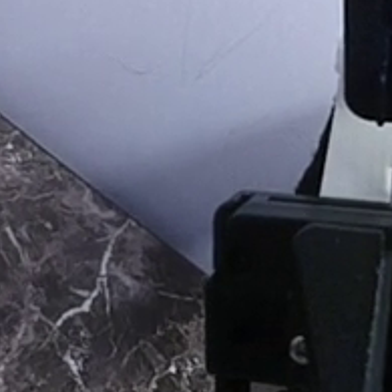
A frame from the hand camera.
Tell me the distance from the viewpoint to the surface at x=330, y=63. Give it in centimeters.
66.1 cm or so.
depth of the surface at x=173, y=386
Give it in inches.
That's 20.6 in.
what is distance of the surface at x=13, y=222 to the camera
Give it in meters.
I'd say 0.564 m.
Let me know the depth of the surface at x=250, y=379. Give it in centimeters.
About 18.0 cm.
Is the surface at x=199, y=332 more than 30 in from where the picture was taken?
nope
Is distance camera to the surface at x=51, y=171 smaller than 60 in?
yep
